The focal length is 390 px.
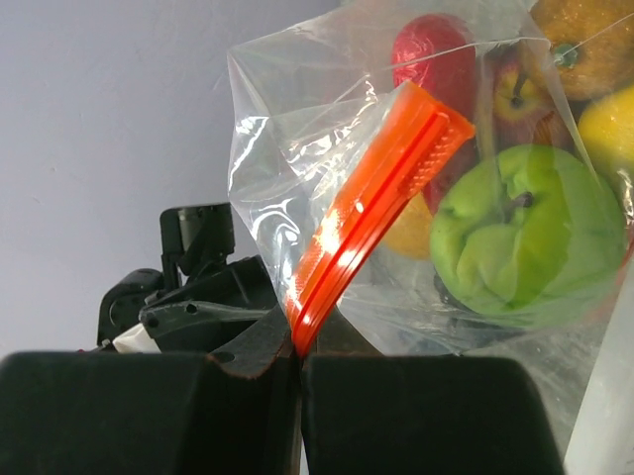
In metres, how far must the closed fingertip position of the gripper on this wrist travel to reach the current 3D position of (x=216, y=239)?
0.254

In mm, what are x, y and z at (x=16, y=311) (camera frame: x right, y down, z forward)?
(-465, 114, 581)

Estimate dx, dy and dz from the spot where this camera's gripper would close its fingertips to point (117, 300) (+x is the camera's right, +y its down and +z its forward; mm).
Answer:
(-187, 41, 209)

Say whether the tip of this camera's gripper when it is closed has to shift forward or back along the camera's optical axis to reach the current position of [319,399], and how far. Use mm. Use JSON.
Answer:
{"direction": "back", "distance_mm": 118}

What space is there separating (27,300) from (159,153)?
30.4 cm

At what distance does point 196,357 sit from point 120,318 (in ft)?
1.228

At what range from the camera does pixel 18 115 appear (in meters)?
0.481

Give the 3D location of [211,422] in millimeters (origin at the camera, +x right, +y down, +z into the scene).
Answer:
(-11, 17, 36)

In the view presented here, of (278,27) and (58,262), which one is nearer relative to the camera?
(278,27)

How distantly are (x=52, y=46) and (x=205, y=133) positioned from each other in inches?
7.82

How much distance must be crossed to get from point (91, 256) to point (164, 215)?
27.6 cm

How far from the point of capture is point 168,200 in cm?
57.1

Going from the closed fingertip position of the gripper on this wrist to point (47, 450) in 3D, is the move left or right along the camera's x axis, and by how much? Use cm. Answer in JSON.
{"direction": "left", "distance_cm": 1.6}

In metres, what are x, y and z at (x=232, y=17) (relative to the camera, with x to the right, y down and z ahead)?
(-0.119, -0.281, 0.497)

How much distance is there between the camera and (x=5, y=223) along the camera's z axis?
20.84 inches

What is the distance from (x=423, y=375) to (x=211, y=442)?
0.021m

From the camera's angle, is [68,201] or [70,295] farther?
[70,295]

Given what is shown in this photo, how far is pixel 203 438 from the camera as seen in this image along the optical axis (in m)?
0.034

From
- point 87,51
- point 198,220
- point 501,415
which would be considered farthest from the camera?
point 87,51

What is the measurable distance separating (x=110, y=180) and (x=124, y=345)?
1.010 feet

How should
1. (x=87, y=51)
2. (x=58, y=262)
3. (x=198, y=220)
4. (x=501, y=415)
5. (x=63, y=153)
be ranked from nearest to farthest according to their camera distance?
(x=501, y=415) → (x=198, y=220) → (x=87, y=51) → (x=63, y=153) → (x=58, y=262)

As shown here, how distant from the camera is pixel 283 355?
2.95 inches

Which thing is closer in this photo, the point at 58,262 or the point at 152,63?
the point at 152,63

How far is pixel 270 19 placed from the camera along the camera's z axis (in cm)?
50.9

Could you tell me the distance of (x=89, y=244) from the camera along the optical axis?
569mm

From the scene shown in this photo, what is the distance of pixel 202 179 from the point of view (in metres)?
0.574

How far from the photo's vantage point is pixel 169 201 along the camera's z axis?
1.875 ft
